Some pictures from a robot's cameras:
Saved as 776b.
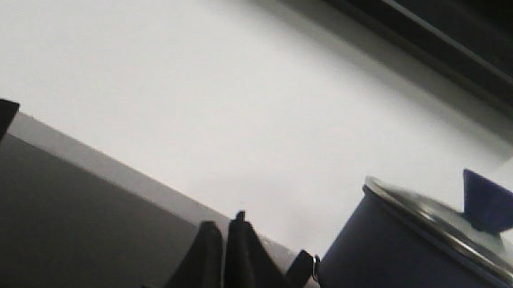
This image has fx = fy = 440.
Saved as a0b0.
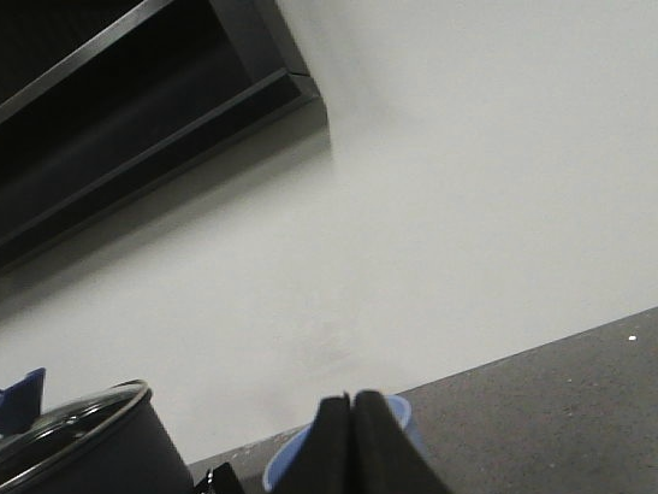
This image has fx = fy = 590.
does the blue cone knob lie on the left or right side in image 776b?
right
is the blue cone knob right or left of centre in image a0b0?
left
